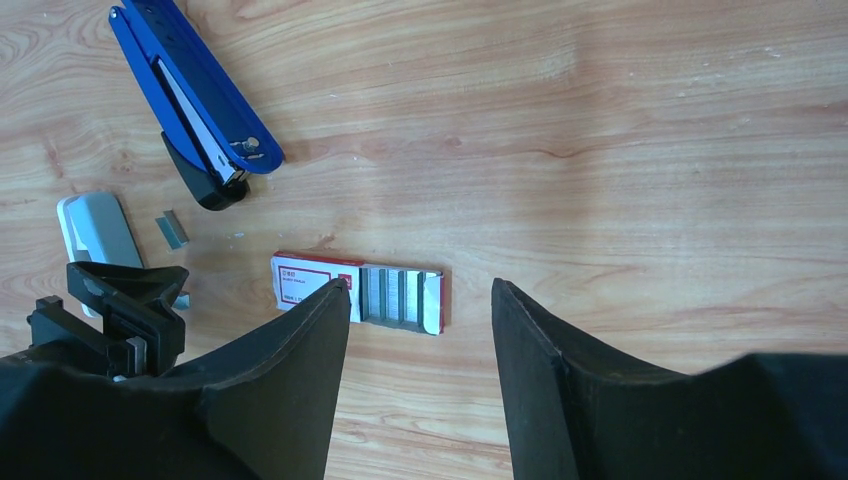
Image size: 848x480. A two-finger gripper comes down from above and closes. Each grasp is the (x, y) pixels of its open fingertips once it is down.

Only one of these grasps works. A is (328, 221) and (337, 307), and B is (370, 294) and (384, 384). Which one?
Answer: A

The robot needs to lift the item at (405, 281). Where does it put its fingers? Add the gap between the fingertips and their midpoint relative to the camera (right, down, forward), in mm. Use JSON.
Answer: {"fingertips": [[354, 244], [357, 330]], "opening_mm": 61, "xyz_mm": [-42, 34, 285]}

